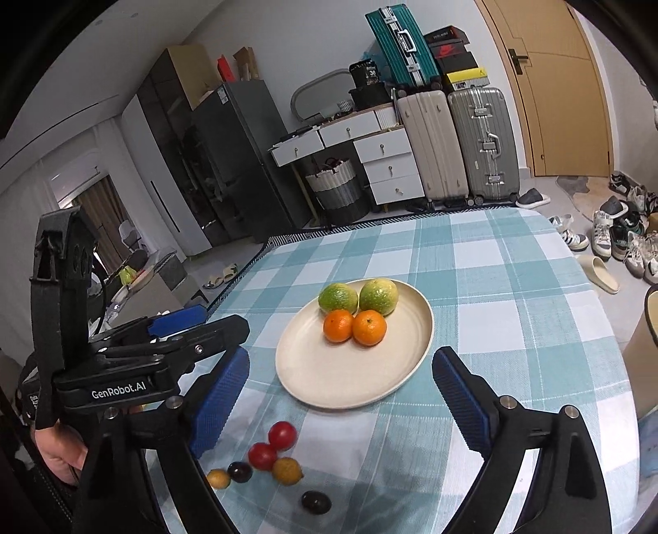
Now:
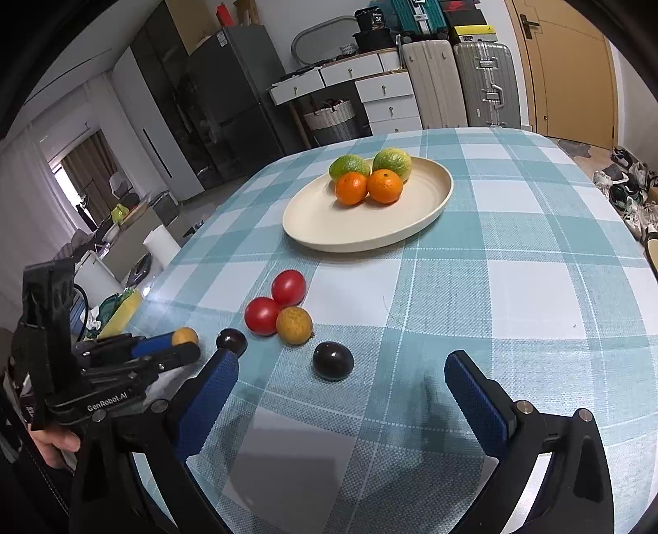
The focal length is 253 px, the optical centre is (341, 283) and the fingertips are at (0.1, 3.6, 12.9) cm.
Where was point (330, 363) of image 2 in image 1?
[312, 506]
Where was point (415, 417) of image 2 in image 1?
out of view
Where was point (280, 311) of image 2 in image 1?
[275, 459]
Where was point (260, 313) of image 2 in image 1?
[260, 456]
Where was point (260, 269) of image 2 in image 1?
[259, 401]
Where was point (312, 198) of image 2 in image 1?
[303, 329]
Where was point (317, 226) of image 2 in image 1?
[306, 371]
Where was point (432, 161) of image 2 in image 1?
[416, 287]
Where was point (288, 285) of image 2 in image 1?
[282, 434]
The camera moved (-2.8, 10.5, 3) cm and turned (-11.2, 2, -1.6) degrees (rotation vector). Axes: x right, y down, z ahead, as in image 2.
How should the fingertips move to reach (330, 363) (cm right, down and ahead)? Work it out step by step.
In image 1: (312, 506)
Lens distortion: too large to triangulate
Estimated depth ≈ 14.7 cm
Right of the camera ≈ -0.6 cm
Down from the camera ≈ 4.8 cm
Offset = (right, down, depth) - fingertips = (-0.6, 4.8, 14.7) - (0.1, 3.6, 12.9) = (-0.7, 1.2, 1.8) cm
Would closing now pinch that exact spot? maybe
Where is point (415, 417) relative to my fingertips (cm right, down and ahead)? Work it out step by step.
In image 1: out of view, so can't triangulate
Estimated depth ≈ 12.7 cm
Right of the camera ≈ 4.3 cm
Down from the camera ≈ 7.7 cm
Offset = (right, down, depth) - fingertips = (4.3, 7.7, 12.7) - (0.1, 3.6, 12.9) = (4.2, 4.1, -0.2) cm
Would closing now pinch that exact spot? no
